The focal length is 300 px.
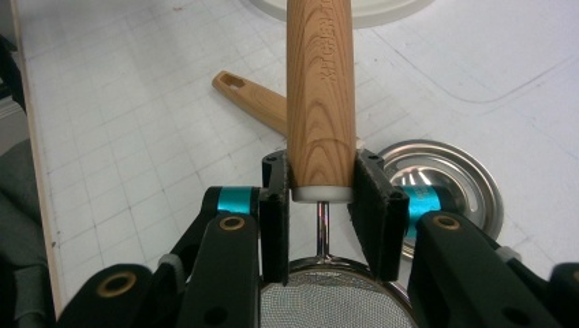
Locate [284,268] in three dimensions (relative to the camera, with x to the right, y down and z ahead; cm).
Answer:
(-0.1, 2.7, 7.6)

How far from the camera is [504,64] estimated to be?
0.210 meters

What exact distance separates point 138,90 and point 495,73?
0.268 m

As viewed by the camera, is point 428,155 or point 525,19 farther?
point 525,19

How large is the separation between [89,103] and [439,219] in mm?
266

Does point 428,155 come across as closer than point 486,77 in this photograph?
Yes

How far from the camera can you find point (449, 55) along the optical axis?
0.719 ft

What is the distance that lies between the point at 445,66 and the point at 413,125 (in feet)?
0.196

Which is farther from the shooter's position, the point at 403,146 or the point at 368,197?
the point at 403,146

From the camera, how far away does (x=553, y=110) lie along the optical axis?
188 mm

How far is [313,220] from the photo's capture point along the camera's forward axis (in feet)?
0.564

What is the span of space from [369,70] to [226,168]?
0.128 m

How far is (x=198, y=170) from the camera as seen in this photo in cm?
19.6

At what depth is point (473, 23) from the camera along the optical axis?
0.231 metres

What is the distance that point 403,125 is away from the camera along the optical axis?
19.5 cm

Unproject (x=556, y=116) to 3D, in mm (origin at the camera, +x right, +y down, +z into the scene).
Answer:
(169, -30, 186)

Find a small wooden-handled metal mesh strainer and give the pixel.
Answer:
[321, 89]

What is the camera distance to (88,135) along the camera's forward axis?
22.1 cm
